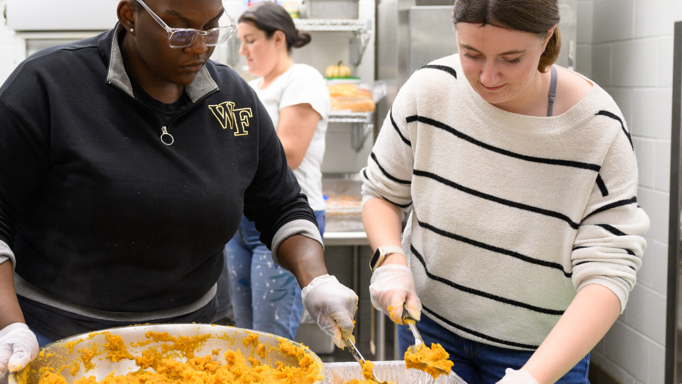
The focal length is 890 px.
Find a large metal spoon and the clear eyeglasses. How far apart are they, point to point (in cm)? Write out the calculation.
Large metal spoon: pixel (418, 341), depth ≈ 150.9 cm
Clear eyeglasses: pixel (191, 33), depth ≈ 151.7 cm
Difference in the image plane ≈ 65.4 cm
Depth difference = 151.7 - 150.9 = 0.8 cm
Distance = √(difference in the image plane² + depth difference²) = √(65.4² + 0.8²) = 65.4 cm
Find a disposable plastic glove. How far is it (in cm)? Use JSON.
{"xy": [4, 364], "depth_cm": 132.6}
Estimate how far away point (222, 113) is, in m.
1.67
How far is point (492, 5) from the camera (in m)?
1.50
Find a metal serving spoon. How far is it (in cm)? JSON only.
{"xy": [377, 382], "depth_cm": 144.9}
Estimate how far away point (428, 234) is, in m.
1.75
